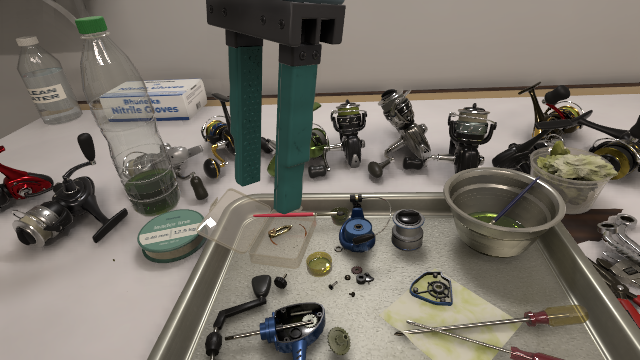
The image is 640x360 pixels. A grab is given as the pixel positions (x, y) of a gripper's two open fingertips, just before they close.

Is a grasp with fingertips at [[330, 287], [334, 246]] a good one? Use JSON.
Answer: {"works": false, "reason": "slips"}

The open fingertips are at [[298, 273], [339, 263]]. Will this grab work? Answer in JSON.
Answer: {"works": true}

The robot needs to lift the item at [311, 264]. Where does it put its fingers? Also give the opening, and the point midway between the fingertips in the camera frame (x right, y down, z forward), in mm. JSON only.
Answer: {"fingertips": [[297, 268], [340, 263]], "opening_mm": 52, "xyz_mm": [-1, 103, 440]}

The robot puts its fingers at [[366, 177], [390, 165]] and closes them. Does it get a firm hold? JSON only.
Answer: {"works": false, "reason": "blocked"}

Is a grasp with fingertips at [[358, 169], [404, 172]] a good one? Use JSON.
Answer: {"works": false, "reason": "blocked"}

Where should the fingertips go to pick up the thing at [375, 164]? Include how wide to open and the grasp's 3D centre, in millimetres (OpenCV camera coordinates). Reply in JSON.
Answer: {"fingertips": [[365, 166], [392, 176]], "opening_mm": 54, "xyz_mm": [96, -14, 607]}

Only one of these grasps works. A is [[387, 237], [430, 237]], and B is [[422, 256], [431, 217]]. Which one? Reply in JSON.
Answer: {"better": "A", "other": "blocked"}

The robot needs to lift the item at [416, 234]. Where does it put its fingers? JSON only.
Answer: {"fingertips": [[378, 218], [428, 252]]}

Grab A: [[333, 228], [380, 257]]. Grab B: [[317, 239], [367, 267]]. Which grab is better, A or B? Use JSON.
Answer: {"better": "A", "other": "slips"}

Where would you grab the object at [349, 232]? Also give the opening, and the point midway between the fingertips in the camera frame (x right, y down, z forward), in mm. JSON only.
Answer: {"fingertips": [[330, 242], [383, 241]], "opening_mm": 65, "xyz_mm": [46, 77, 462]}

